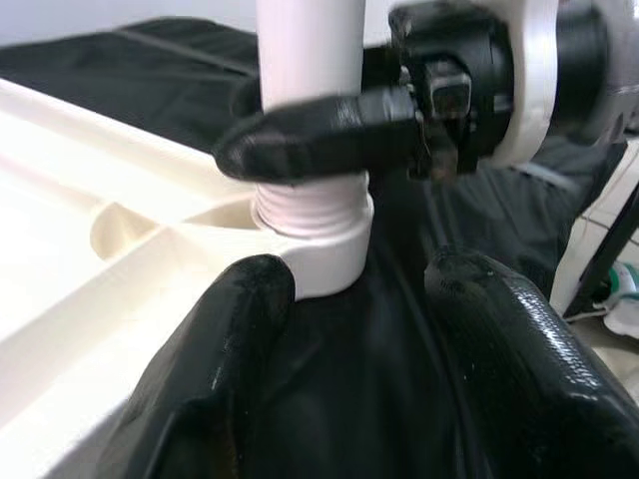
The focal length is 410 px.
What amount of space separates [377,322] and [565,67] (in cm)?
11.4

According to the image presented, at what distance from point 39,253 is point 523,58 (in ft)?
0.670

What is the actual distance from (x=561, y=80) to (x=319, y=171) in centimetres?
7.6

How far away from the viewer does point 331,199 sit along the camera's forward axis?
0.477ft

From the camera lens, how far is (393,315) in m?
0.178

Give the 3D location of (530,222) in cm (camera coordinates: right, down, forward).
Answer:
(12.0, -0.8, 23.3)

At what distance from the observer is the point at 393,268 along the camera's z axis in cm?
19.8

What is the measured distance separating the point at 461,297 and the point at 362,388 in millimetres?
87

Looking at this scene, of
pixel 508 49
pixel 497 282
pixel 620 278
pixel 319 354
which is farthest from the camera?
pixel 620 278

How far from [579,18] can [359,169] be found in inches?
2.96

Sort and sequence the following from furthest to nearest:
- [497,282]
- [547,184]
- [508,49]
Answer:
[547,184] > [508,49] > [497,282]

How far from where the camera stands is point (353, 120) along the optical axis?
4.61 inches

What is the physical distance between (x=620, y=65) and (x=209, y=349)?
0.135 metres

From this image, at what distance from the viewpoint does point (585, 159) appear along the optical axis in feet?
0.965

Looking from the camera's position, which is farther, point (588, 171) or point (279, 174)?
point (588, 171)

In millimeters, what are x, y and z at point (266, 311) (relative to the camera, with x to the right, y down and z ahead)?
(-11, 15, 78)

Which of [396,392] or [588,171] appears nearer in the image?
[396,392]

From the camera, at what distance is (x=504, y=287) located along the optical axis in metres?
0.072

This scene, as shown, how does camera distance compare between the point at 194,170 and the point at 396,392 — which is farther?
the point at 194,170

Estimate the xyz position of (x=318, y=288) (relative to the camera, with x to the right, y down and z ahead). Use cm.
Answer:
(-0.1, 2.2, 17.3)

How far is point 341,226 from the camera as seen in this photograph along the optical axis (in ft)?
0.513

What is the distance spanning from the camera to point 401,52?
125 mm

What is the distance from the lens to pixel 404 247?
20.8 cm
